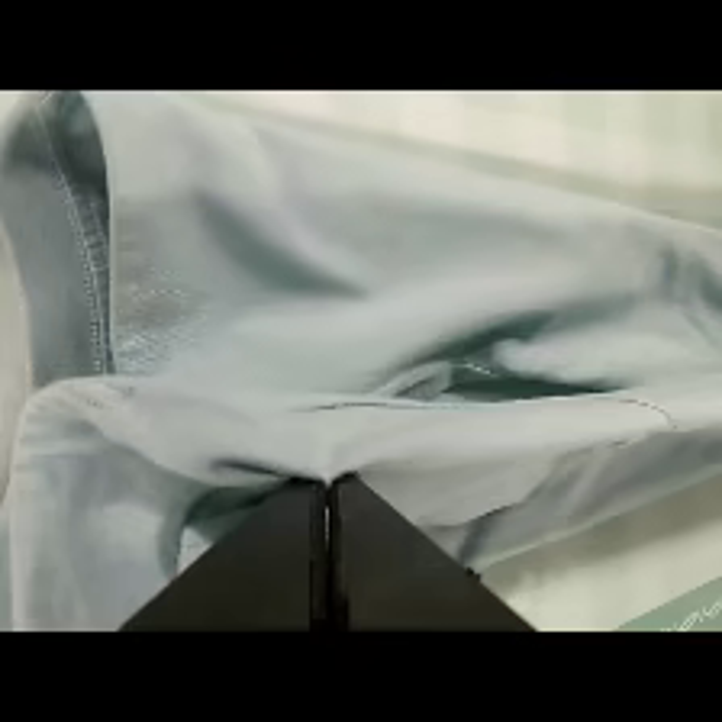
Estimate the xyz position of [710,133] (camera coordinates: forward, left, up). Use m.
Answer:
(0.473, -0.229, 0.147)

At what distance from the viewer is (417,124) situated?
338mm

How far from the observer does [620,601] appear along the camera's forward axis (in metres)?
0.434

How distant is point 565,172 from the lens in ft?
1.313

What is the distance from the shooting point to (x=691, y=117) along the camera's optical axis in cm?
46.1

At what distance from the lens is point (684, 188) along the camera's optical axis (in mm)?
466

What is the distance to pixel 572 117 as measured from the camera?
0.404 m

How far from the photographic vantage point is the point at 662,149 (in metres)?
0.452

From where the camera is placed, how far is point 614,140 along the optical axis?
42.6cm

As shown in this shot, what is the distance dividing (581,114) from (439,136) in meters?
0.109

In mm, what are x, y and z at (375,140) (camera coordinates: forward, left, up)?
(324, -16, 98)

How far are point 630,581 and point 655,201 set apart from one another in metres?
0.219

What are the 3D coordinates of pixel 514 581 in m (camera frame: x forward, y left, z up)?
(0.382, -0.088, -0.103)

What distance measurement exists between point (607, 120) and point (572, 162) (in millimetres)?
42

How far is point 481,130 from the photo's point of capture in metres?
0.363
